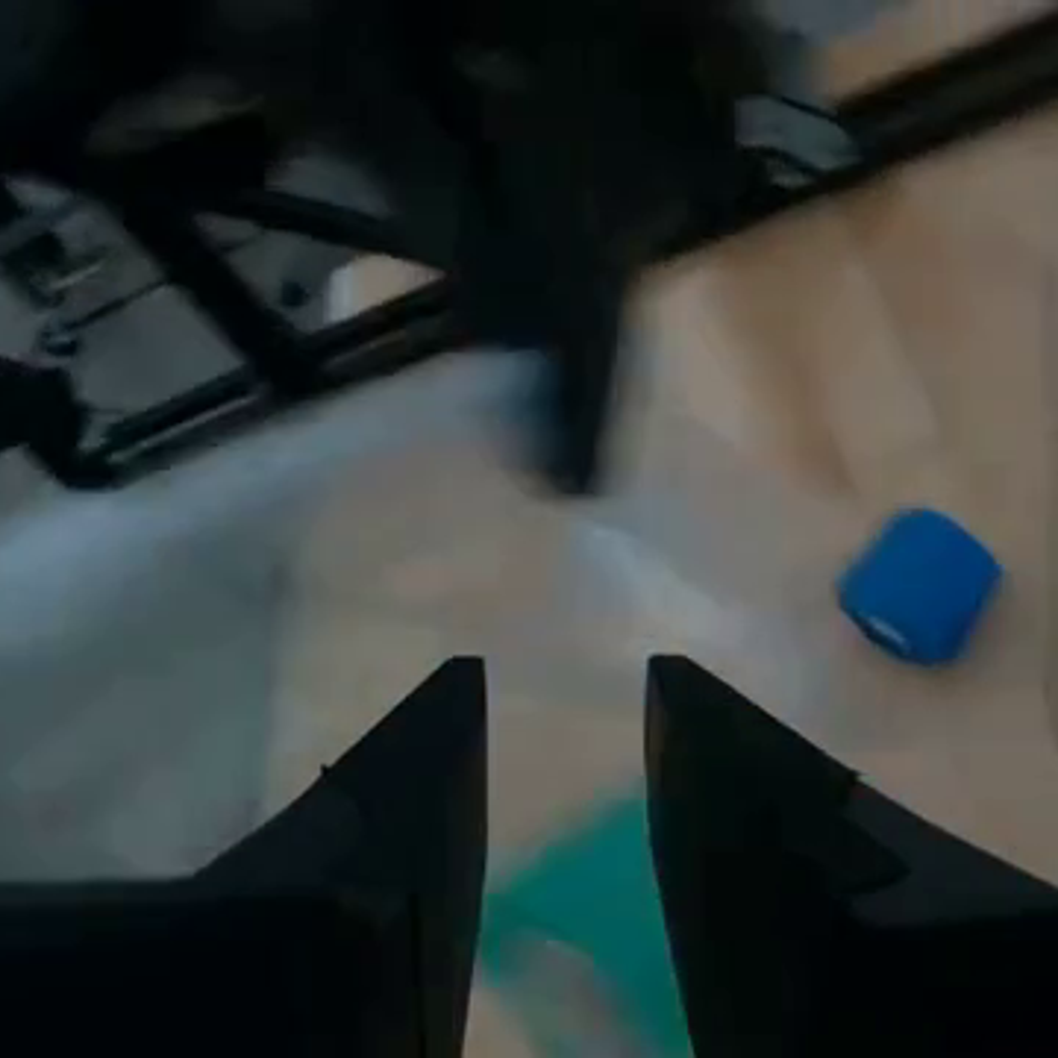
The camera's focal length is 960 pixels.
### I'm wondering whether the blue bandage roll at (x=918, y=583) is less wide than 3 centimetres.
No.

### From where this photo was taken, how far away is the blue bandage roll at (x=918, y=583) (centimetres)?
41.4 centimetres.

